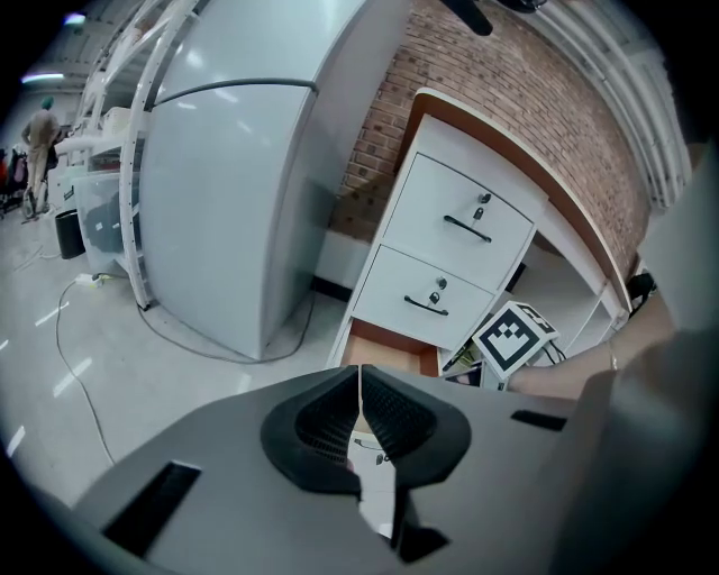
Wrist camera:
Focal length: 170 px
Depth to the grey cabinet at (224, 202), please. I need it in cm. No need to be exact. 25cm.
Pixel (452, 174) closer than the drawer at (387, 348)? Yes.
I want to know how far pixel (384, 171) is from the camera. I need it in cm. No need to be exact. 71cm.
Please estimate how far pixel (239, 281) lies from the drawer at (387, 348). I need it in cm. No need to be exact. 47cm.
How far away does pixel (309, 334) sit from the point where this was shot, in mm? 674mm.
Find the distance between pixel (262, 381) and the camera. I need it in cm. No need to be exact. 43cm.
